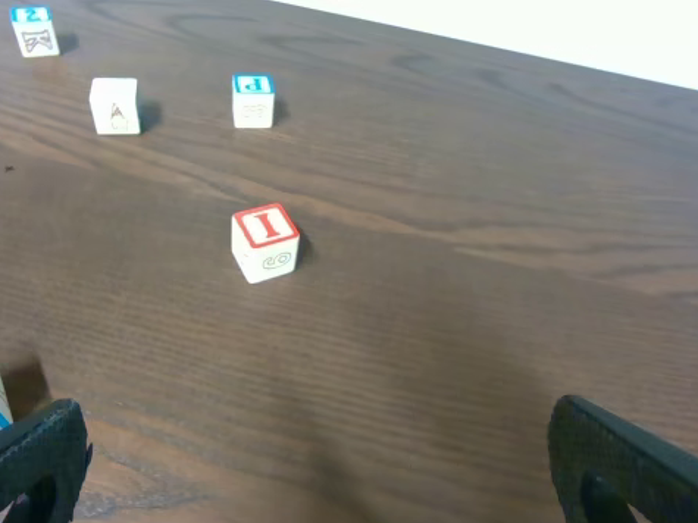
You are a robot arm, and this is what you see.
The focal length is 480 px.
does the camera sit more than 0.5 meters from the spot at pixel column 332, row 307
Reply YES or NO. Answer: NO
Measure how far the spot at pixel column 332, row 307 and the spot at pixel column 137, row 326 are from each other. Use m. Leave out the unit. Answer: 0.11
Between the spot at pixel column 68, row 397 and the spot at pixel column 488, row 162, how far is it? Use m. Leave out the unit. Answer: 0.34
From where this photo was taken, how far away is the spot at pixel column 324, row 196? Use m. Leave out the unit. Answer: 0.34
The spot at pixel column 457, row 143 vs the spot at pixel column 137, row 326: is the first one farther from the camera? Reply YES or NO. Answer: YES
